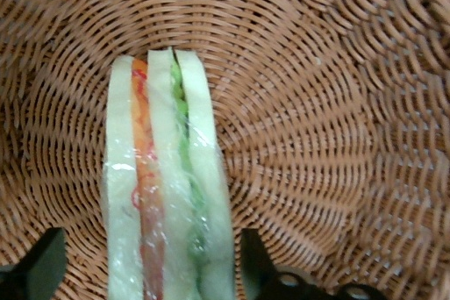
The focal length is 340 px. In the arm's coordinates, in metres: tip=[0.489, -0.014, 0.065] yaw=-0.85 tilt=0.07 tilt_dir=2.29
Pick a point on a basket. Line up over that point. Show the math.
Basket: pixel (319, 18)
Spot straight below the gripper: (155, 237)
Gap right in the image ≈ 0.087 m
Gap up in the image ≈ 0.106 m
Image right, in the arm's axes = (cos(yaw), sin(yaw)) = (cos(-0.85), sin(-0.85)) = (0.660, -0.751)
Image up, in the arm's axes = (-sin(yaw), cos(yaw)) = (0.751, 0.660)
Move = gap right × image right + gap up × image up = 0.087 × (0.660, -0.751) + 0.106 × (0.751, 0.660) = (0.137, 0.005) m
New position = tip + move = (0.489, -0.014) + (0.137, 0.005) = (0.626, -0.009) m
Length of the move = √(0.137² + 0.005²) = 0.137 m
Lined up already (within 0.02 m)? 0.137 ≥ 0.02, so no
